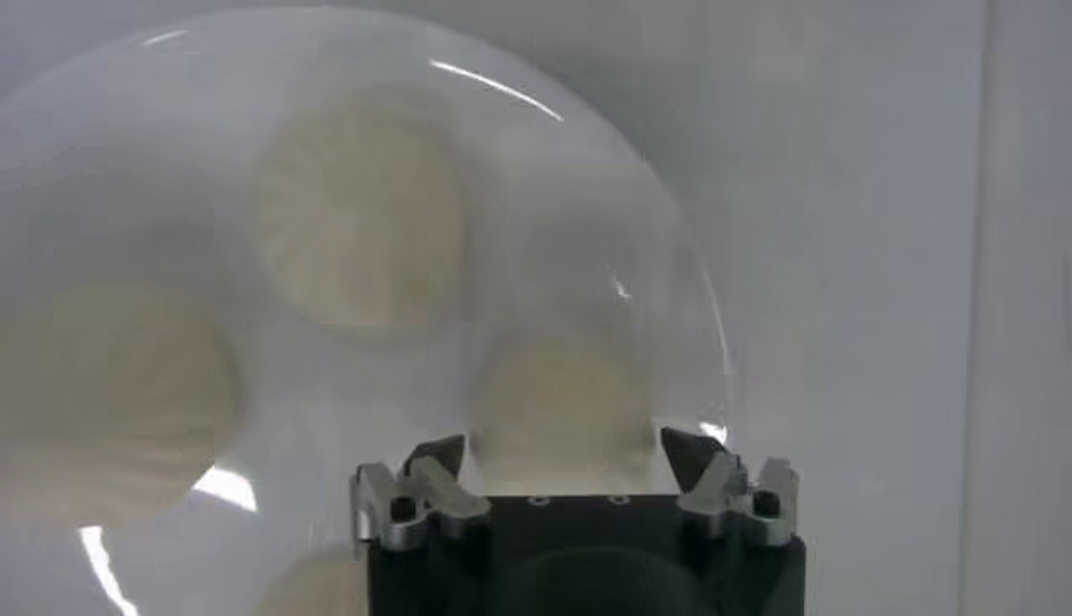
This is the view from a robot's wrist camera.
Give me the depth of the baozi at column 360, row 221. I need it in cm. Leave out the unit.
22.1
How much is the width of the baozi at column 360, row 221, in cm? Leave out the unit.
8.0
